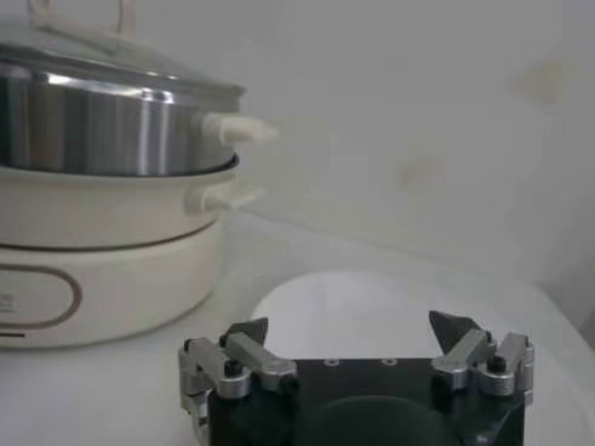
Not the pixel distance, the real one: how far is pixel (588, 33) from pixel (56, 344)? Answer: I get 75.2cm.
Determine whether pixel (324, 35) is positioned farther from the camera than pixel (561, 428). Answer: yes
Distance of pixel (278, 332) relative to pixel (274, 62)? Answer: ~46.6cm
Any idea how far pixel (92, 130) is from pixel (324, 35)? Answer: Estimated: 46.6cm.
So how far away from us is pixel (278, 332) in this picture? Answer: I'd say 38.2cm.
Tell me how far into the scene pixel (92, 130) sits, measured from the camera. Answer: Somewhere near 27.8cm.
Which is at less depth: pixel (588, 33) or pixel (56, 344)? Answer: Pixel (56, 344), it seems.
